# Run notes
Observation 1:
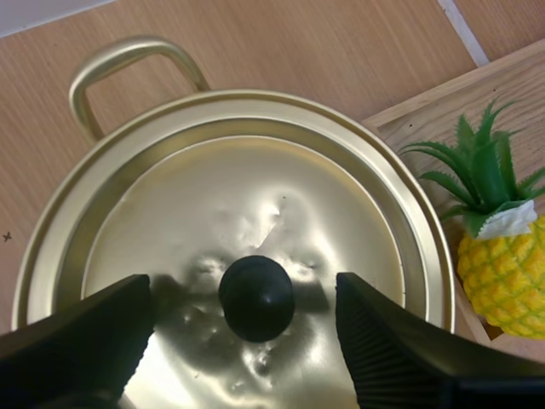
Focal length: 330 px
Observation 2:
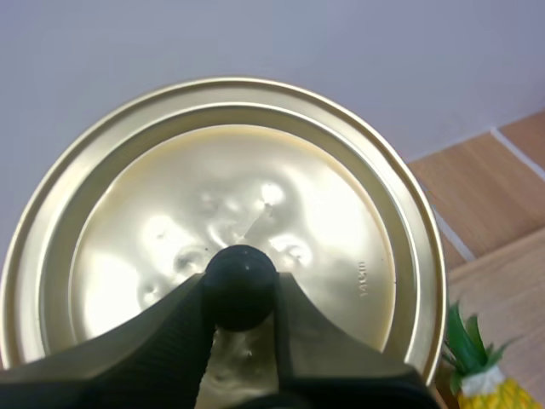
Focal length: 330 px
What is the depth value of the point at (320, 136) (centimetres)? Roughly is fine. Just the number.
15

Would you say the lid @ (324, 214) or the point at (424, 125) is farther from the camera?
point at (424, 125)

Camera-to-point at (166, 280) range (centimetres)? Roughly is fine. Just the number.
14

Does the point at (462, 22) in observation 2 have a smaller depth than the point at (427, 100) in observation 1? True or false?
False.

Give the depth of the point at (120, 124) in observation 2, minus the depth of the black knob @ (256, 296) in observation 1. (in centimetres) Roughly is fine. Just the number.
3

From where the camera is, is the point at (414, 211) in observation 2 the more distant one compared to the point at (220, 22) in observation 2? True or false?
False.

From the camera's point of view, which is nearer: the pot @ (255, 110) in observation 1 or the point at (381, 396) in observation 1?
point at (381, 396) in observation 1

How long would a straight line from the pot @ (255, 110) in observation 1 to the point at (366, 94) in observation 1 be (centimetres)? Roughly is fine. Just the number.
12

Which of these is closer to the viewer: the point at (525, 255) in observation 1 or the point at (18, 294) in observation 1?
point at (18, 294) in observation 1

